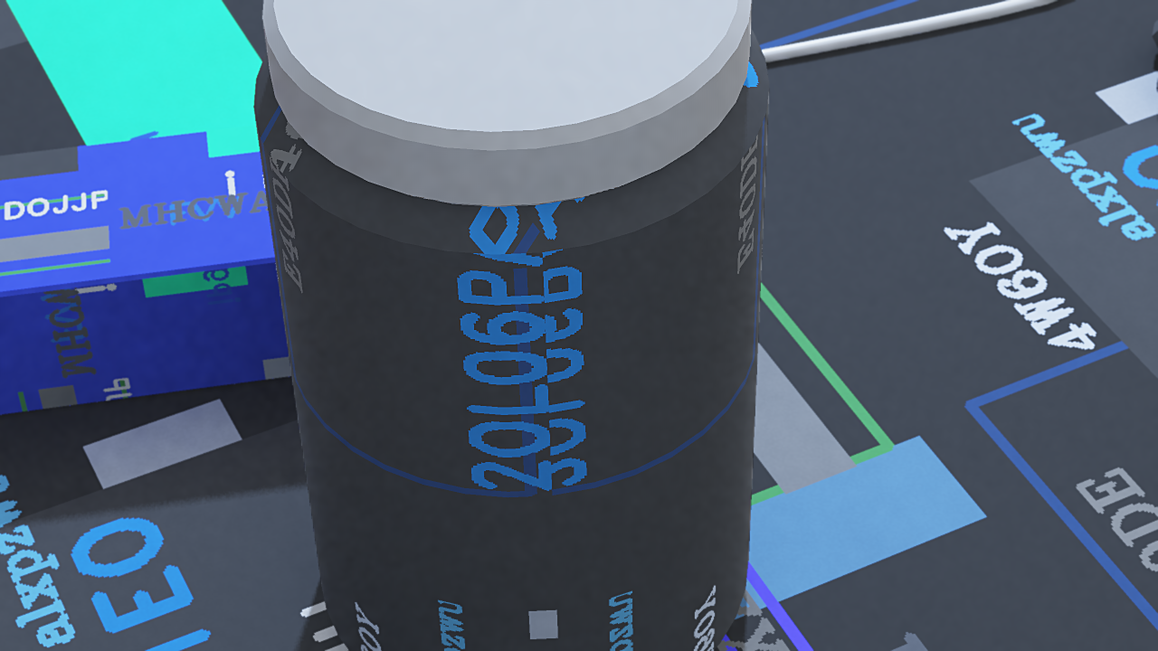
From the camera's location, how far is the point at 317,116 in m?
0.380

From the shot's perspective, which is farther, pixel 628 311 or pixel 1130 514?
pixel 1130 514

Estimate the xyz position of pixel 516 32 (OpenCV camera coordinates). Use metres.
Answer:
(-0.010, -0.046, 0.387)

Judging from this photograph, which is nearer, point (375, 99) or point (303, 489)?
point (375, 99)

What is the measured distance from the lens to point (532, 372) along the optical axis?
39.7 centimetres

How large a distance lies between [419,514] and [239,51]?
0.763ft

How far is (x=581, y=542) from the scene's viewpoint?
1.402 feet

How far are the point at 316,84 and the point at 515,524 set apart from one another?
0.292ft

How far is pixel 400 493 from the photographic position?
425 mm

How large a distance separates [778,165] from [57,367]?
17.9 centimetres

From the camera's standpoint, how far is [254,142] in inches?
21.39

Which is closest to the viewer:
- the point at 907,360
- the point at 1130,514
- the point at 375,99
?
the point at 375,99

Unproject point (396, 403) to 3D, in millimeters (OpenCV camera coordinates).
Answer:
(-30, 13, 408)

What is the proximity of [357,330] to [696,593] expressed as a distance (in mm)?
93

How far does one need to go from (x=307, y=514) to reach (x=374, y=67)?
0.506 feet

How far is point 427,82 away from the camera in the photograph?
378 mm

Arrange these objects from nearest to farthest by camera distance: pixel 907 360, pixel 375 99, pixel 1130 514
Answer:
pixel 375 99
pixel 1130 514
pixel 907 360

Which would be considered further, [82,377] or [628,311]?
[82,377]

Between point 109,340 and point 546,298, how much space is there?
167 mm

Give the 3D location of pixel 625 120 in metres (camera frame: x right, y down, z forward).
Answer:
(0.007, -0.031, 0.372)

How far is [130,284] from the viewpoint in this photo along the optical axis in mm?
513

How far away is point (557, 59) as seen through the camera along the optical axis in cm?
38.1

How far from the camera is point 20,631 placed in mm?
489
